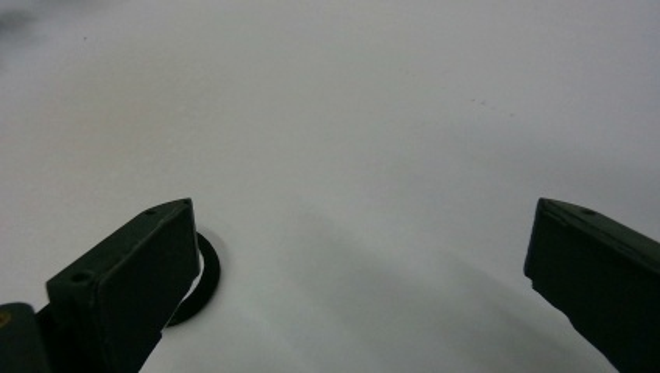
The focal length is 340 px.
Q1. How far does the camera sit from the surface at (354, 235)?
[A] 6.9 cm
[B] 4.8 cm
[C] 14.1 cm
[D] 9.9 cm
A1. [C]

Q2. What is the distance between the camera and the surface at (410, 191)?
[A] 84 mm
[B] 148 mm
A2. [B]

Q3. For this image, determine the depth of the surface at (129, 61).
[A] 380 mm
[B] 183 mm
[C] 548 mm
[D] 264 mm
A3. [D]

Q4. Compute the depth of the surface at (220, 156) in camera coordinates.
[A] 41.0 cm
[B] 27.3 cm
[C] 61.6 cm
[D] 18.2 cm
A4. [D]

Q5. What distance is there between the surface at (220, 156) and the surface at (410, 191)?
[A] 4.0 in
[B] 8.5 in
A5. [A]

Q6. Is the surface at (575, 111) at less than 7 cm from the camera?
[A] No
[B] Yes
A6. [A]

